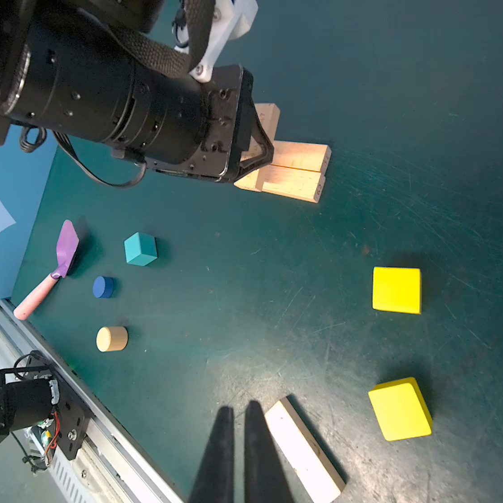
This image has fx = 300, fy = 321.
If this photo were mirrored left-to-right, would the smooth painted yellow cube at pixel <404, 416> then appear to the left of the tan cylinder at pixel <113, 334>?
=> Yes
If the camera fired its flash, would the tan cylinder at pixel <113, 334> catch less of that light than the smooth painted yellow cube at pixel <404, 416>?
=> Yes
Suppose a hand passes sideways just in front of the lens, blocking the smooth painted yellow cube at pixel <404, 416> later than the tan cylinder at pixel <113, 334>. From which side, left or right, did it enter?
=> Left
To slide the teal cube at pixel <140, 246> to the nearest side edge of the photo, which way should it move, left or right?
=> Left
Considering only the teal cube at pixel <140, 246> and the smooth painted yellow cube at pixel <404, 416>, is the smooth painted yellow cube at pixel <404, 416> in the foreground or the background?
=> The foreground
If a gradient fades the image to black at its top edge, which of the tan cylinder at pixel <113, 334> or the teal cube at pixel <140, 246> would be dimmed more?
=> The teal cube
